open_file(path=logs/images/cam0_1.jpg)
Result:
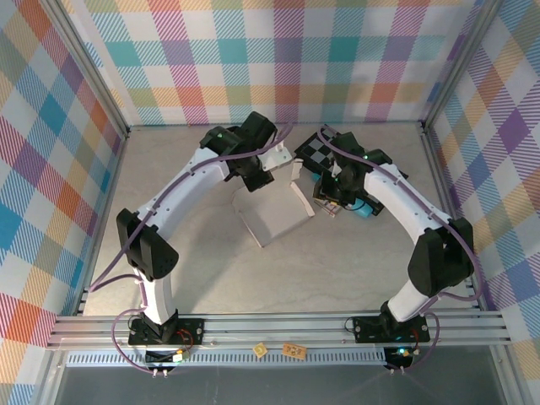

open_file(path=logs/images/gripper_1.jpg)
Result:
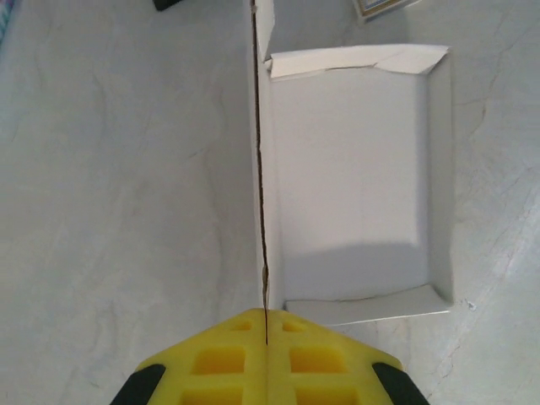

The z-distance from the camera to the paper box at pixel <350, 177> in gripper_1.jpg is 29.2 cm.
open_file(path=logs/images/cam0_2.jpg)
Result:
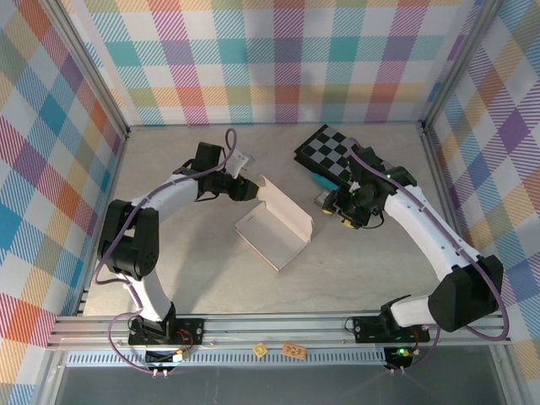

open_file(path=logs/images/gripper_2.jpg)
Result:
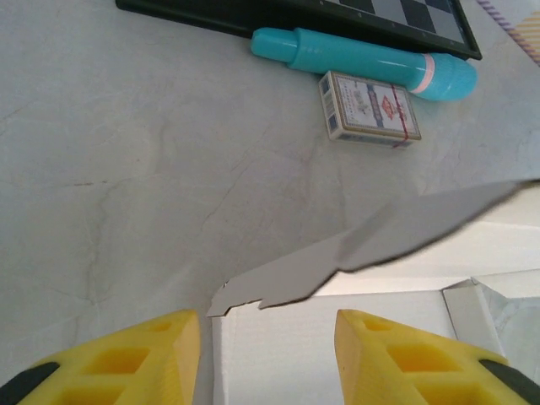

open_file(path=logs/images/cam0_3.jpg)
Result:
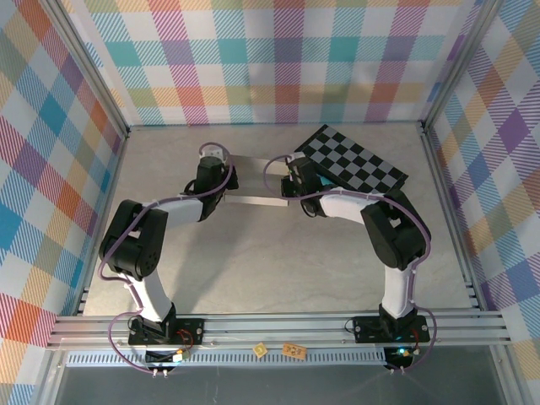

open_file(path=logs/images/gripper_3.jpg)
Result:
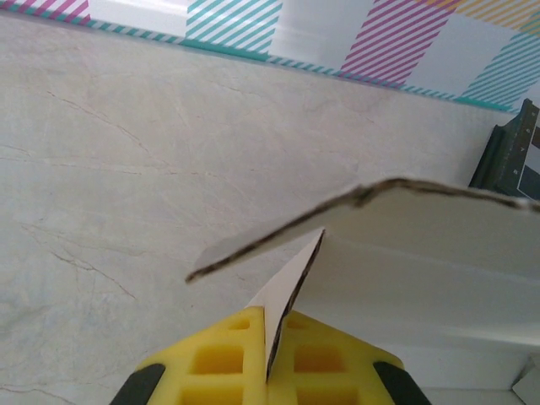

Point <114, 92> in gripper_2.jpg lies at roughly 22.3 cm from the camera.
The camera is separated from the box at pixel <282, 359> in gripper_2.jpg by 20.3 cm.
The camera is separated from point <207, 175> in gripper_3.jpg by 23.7 cm.
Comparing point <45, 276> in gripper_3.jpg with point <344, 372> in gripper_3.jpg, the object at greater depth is point <45, 276> in gripper_3.jpg.
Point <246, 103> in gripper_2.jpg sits 26.2 cm from the camera.
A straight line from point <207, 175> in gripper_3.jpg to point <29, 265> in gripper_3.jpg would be 11.8 cm long.
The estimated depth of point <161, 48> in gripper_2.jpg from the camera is 24.9 cm.
